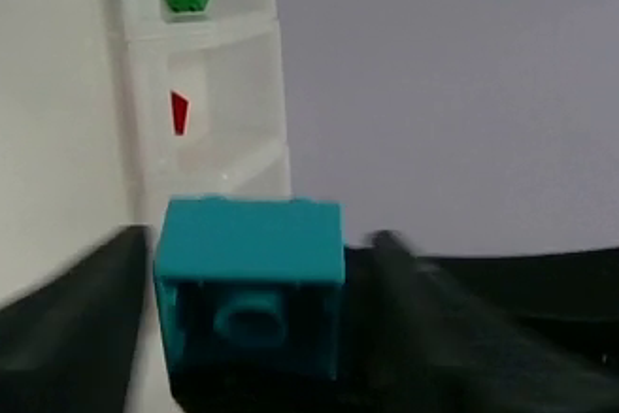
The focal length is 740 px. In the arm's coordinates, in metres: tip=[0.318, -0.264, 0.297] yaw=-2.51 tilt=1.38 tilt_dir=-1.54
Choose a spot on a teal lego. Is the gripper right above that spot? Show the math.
Teal lego: pixel (248, 270)
Spot straight below the gripper: left of the image
Gap right in the image: about -0.023 m (measured parallel to the ground, though from here the point appears right of the landing spot)
Gap up in the image: about -0.004 m
Image right, in the arm's axes = (cos(yaw), sin(yaw)) = (cos(-2.51), sin(-2.51)) = (-0.807, -0.590)
Image up, in the arm's axes = (-sin(yaw), cos(yaw)) = (0.590, -0.807)
Move = gap right * image right + gap up * image up = -0.023 * (-0.807, -0.590) + (-0.004) * (0.590, -0.807) = (0.016, 0.017) m
Goal = tip + move = (0.318, -0.264) + (0.016, 0.017) = (0.334, -0.247) m
Length of the move = sqrt(0.016^2 + 0.017^2) = 0.023 m
Lined up (within 0.02 m)? 0.023 >= 0.02, so no
